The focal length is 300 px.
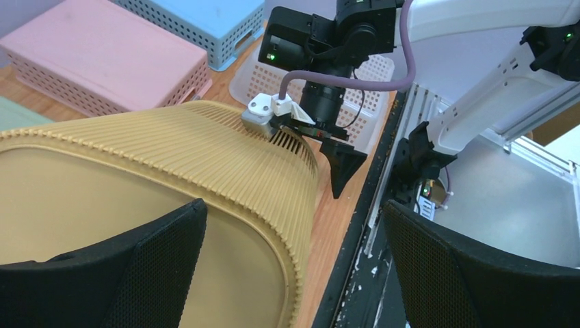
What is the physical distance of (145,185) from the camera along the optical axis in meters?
0.16

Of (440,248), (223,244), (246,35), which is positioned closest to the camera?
(440,248)

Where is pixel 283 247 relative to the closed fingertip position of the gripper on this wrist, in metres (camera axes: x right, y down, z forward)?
(-0.005, 0.024, 0.006)

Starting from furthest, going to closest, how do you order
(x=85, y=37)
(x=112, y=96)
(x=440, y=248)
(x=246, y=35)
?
(x=246, y=35), (x=85, y=37), (x=112, y=96), (x=440, y=248)

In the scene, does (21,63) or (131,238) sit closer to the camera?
(131,238)

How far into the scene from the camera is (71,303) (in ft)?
0.20

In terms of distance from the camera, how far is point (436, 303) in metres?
0.09

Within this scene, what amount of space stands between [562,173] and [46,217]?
107.9 centimetres

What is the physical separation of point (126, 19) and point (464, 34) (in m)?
0.72

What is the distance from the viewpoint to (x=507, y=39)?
0.65 metres

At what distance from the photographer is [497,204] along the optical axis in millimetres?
688

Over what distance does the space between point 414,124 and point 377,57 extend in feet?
0.66

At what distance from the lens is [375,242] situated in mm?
564

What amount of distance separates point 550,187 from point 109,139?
98.2 centimetres

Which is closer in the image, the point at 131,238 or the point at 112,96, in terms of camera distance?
the point at 131,238

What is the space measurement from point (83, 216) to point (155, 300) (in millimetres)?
98

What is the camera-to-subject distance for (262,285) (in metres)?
0.16

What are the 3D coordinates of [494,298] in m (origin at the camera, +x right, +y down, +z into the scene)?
(0.045, 0.029, 0.065)

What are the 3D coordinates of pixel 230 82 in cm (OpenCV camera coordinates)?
(-14.3, -18.8, 65.3)

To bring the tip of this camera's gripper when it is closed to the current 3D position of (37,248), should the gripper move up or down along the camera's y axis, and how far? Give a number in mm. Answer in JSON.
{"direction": "down", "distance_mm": 28}

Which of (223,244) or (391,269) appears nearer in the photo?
(223,244)

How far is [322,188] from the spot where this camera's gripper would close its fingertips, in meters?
0.44

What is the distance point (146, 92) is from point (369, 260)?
0.49m

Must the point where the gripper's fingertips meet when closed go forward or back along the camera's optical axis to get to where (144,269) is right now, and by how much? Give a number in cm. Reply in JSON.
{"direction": "back", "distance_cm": 6.1}

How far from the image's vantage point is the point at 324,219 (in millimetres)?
559

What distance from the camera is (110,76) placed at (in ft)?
1.60

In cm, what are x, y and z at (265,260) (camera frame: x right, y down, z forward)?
(-1.6, 5.0, 15.8)
